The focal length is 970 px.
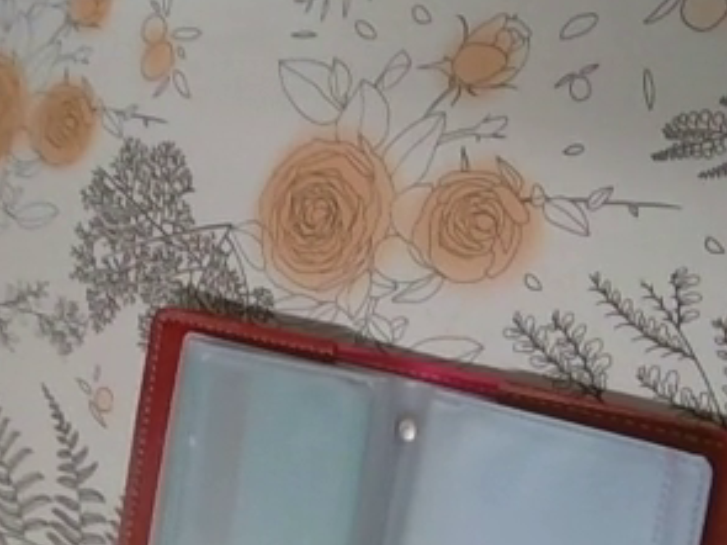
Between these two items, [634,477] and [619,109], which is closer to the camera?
[634,477]

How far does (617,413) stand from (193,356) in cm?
10.9

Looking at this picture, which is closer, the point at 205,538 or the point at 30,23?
the point at 205,538

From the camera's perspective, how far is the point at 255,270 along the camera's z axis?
25.8 cm

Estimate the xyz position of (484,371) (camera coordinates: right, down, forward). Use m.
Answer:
(0.027, 0.023, 0.222)

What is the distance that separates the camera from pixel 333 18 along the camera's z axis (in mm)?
253

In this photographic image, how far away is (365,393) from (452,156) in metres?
0.059

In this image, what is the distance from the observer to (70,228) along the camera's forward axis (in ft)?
0.972

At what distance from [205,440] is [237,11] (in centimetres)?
11.9

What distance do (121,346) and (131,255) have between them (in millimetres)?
27

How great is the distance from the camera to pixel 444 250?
23.0 cm

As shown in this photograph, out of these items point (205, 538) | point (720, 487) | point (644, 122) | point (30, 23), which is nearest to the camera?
point (720, 487)

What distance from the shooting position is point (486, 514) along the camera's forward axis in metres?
0.210

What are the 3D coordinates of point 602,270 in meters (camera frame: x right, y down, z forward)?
(0.050, 0.000, 0.211)

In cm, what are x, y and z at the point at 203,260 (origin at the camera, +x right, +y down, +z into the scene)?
(-4.5, -0.3, 26.7)

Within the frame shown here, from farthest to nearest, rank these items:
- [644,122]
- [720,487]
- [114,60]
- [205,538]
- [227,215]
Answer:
[114,60] → [227,215] → [205,538] → [644,122] → [720,487]

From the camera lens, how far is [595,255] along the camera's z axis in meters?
0.212

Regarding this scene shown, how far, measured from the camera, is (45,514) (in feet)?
0.950

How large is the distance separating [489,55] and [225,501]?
0.416 feet

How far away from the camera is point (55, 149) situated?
30.4 centimetres

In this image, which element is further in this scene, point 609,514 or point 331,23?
point 331,23

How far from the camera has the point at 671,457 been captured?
0.190 meters

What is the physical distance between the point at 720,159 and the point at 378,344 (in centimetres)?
8.6
